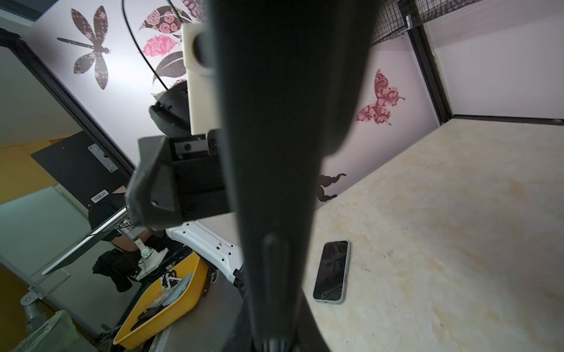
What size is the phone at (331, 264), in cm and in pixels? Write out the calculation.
Physical span ≈ 14.4 cm
Opposite edges: (327, 303), (335, 241)
Apparent span = √((335 − 327)² + (303 − 241)²) = 63 px
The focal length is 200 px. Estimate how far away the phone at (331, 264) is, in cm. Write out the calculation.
Distance = focal length × physical span / apparent span = 200 × 14.4 / 63 = 45.7 cm
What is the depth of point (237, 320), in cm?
6.5
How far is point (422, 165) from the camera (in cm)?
58.3
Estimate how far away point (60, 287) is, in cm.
218.6
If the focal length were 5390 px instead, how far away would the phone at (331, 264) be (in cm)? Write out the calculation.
Distance = focal length × physical span / apparent span = 5390 × 14.4 / 63 = 1232.0 cm
